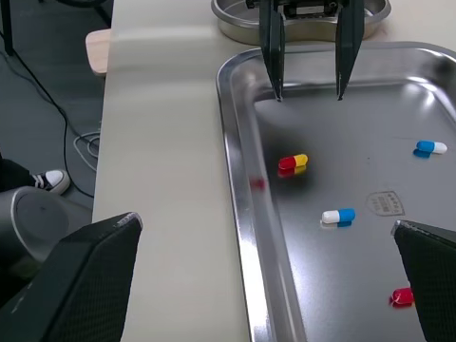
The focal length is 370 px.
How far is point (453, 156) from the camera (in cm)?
26.3
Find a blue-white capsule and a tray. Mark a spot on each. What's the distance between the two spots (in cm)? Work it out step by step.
Blue-white capsule: pixel (425, 145), depth ≈ 26.0 cm
Tray: pixel (319, 283), depth ≈ 20.1 cm
Offset in the image plane ≈ 12.2 cm
Depth offset = 26.0 − 20.1 = 5.9 cm
Total distance = √(offset in the image plane² + depth offset²) = √(12.2² + 5.9²) = 13.6 cm
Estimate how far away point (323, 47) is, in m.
0.306
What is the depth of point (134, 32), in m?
0.370
